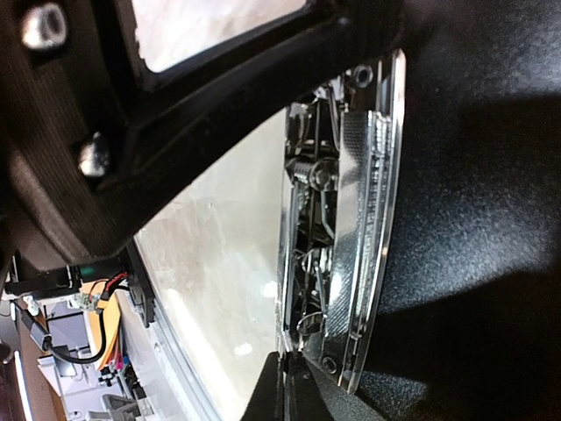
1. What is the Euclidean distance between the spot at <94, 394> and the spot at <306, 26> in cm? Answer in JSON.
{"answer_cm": 423.8}
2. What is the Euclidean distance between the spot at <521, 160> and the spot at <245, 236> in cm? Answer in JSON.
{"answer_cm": 10.2}
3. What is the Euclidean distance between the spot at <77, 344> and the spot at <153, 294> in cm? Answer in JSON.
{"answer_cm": 397.8}
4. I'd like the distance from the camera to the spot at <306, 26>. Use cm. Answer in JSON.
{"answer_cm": 4.9}
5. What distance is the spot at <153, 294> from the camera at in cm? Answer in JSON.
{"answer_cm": 26.9}
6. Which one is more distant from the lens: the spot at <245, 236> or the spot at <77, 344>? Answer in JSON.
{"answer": "spot at <77, 344>"}
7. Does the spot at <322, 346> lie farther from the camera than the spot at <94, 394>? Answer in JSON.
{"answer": false}
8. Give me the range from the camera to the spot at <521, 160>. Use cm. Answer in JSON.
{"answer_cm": 4.4}
